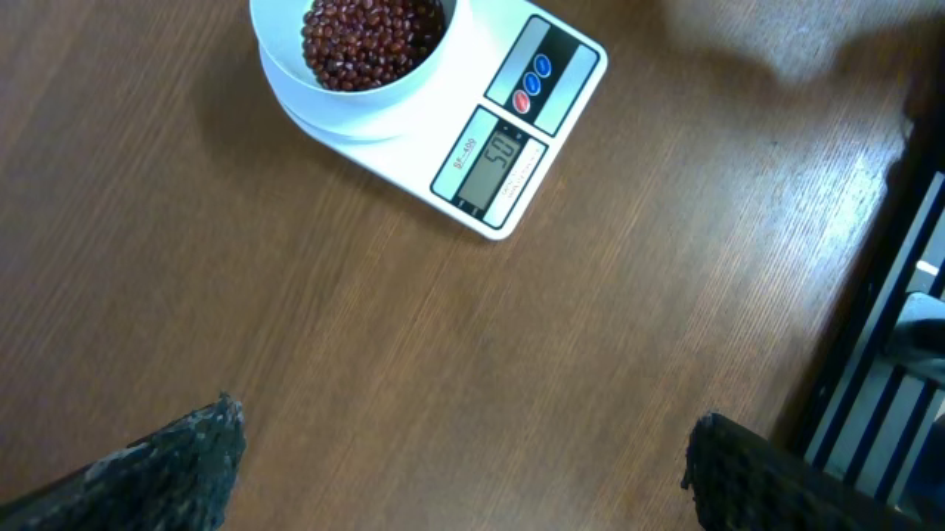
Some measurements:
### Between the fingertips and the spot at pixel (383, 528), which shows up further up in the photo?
the fingertips

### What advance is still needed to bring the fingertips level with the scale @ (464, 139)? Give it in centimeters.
25.5 centimeters

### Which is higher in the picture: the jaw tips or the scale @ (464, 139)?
the scale @ (464, 139)

